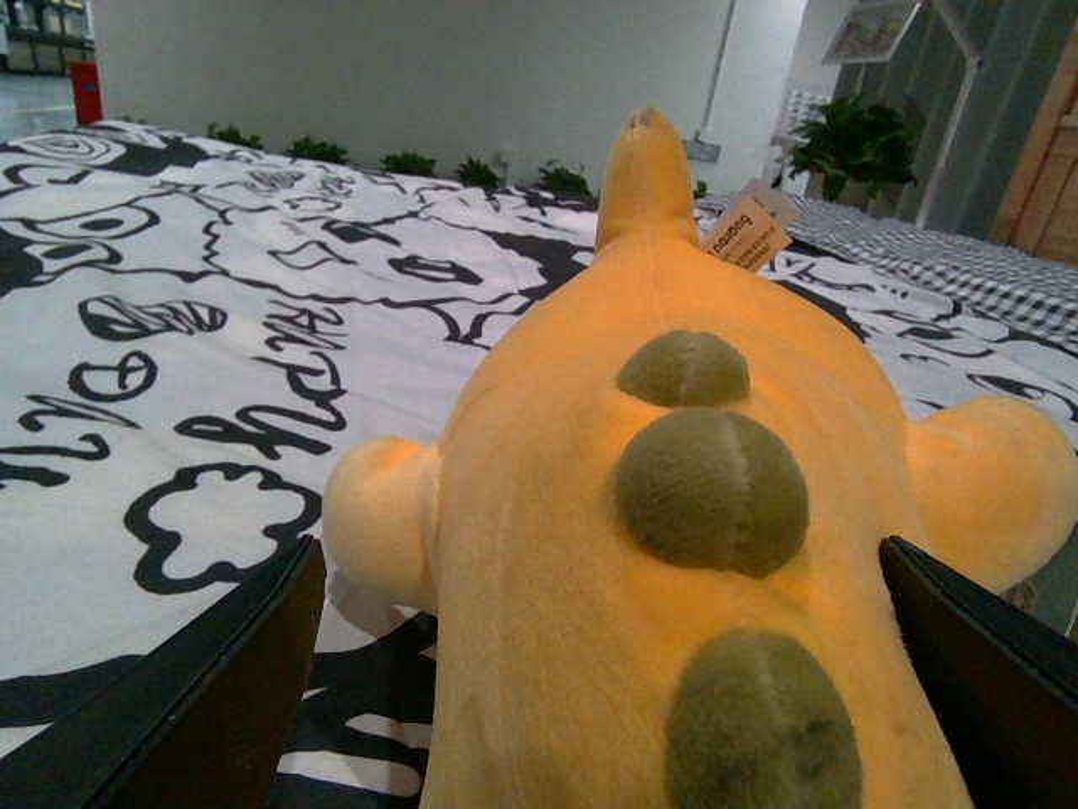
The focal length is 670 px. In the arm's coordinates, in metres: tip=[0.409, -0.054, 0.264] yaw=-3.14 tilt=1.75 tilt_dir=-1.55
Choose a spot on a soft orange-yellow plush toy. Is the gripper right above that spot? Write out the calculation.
Soft orange-yellow plush toy: at (539, 573)
Going straight down, the gripper lands at: (591, 562)
Error right in the picture ~ -0.008 m
Error up in the picture ~ -0.012 m
Picture right, in the arm's axes = (cos(yaw), sin(yaw)) = (cos(-3.14), sin(-3.14)) = (-1.000, -0.002)
Picture up, in the arm's axes = (-sin(yaw), cos(yaw)) = (0.002, -1.000)
Move = error right * picture right + error up * picture up = -0.008 * (-1.000, -0.002) + (-0.012) * (0.002, -1.000) = (0.008, 0.012) m
New position = tip + move = (0.409, -0.054) + (0.008, 0.012) = (0.417, -0.042) m
Distance to move = sqrt(0.008**2 + 0.012**2) = 0.014 m
Lined up (within 0.02 m)? 0.014 < 0.02, so yes
